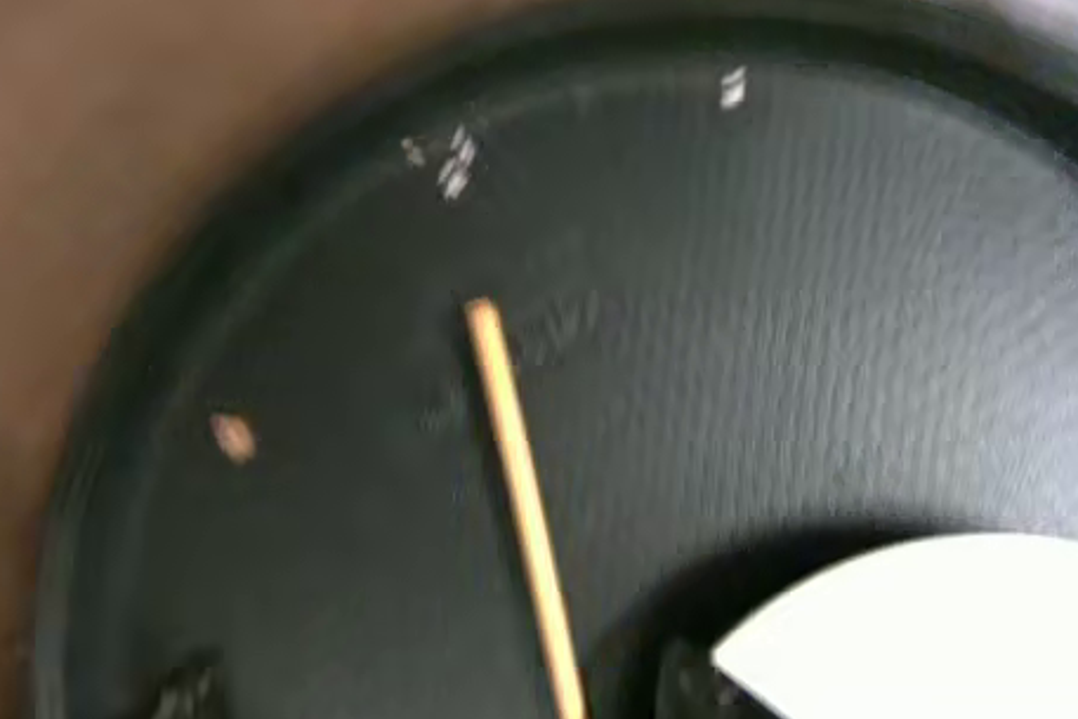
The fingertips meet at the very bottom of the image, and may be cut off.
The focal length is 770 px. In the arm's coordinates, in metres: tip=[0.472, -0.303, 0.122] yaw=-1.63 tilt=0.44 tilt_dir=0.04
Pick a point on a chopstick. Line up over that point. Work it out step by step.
Chopstick: pixel (534, 555)
Spot straight below the gripper: (466, 526)
Error right in the image ~ 0.019 m
Error up in the image ~ -0.008 m
Image right, in the arm's axes = (cos(yaw), sin(yaw)) = (cos(-1.63), sin(-1.63)) = (-0.059, -0.998)
Image up, in the arm's axes = (-sin(yaw), cos(yaw)) = (0.998, -0.059)
Move = error right * image right + error up * image up = 0.019 * (-0.059, -0.998) + (-0.008) * (0.998, -0.059) = (-0.009, -0.018) m
New position = tip + move = (0.472, -0.303) + (-0.009, -0.018) = (0.463, -0.321) m
Length of the move = sqrt((-0.009)**2 + (-0.018)**2) = 0.02012 m
Lined up to begin with (within 0.02 m)? 0.02012 >= 0.02, so no
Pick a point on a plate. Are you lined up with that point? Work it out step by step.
Plate: pixel (970, 696)
Spot straight below the gripper: (466, 526)
Error right in the image ~ 0.142 m
Error up in the image ~ -0.047 m
Image right, in the arm's axes = (cos(yaw), sin(yaw)) = (cos(-1.63), sin(-1.63)) = (-0.059, -0.998)
Image up, in the arm's axes = (-sin(yaw), cos(yaw)) = (0.998, -0.059)
Move = error right * image right + error up * image up = 0.142 * (-0.059, -0.998) + (-0.047) * (0.998, -0.059) = (-0.055, -0.139) m
New position = tip + move = (0.472, -0.303) + (-0.055, -0.139) = (0.417, -0.442) m
Length of the move = sqrt((-0.055)**2 + (-0.139)**2) = 0.149 m
Lined up (within 0.02 m)? 0.149 >= 0.02, so no
